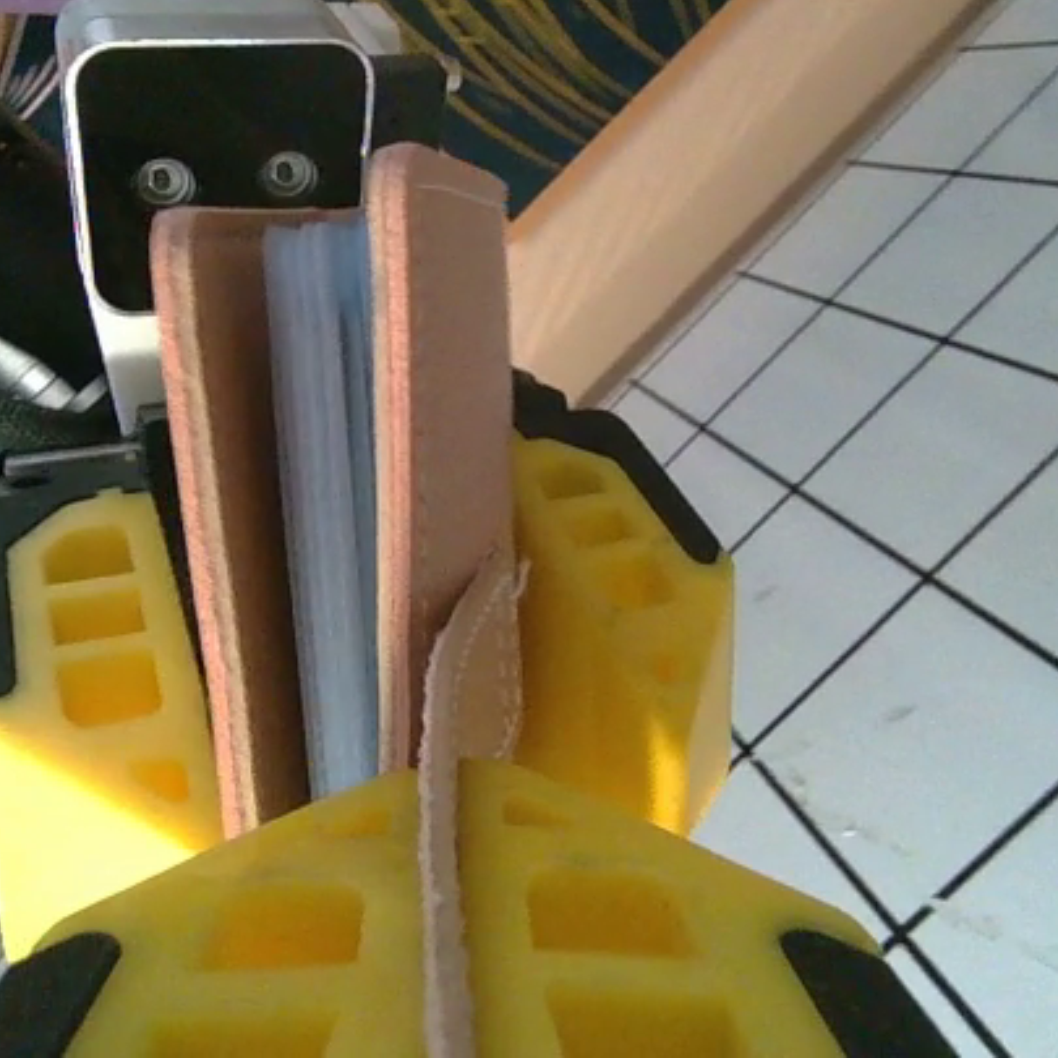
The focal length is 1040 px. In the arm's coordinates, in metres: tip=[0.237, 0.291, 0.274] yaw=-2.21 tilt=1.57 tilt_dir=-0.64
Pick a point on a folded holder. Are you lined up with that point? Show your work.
Folded holder: pixel (432, 380)
Going straight down, the gripper lands: below the picture
Error right in the picture ≈ 0.023 m
Error up in the picture ≈ 0.017 m
Picture right, in the arm's axes = (cos(yaw), sin(yaw)) = (cos(-2.21), sin(-2.21)) = (-0.597, -0.803)
Picture up, in the arm's axes = (-sin(yaw), cos(yaw)) = (0.803, -0.597)
Move = error right * picture right + error up * picture up = 0.023 * (-0.597, -0.803) + 0.017 * (0.803, -0.597) = (0.000, -0.029) m
New position = tip + move = (0.237, 0.291) + (0.000, -0.029) = (0.237, 0.262) m
Length of the move = sqrt(0.000^2 + (-0.029)^2) = 0.029 m
Lined up (within 0.02 m)? 0.029 >= 0.02, so no
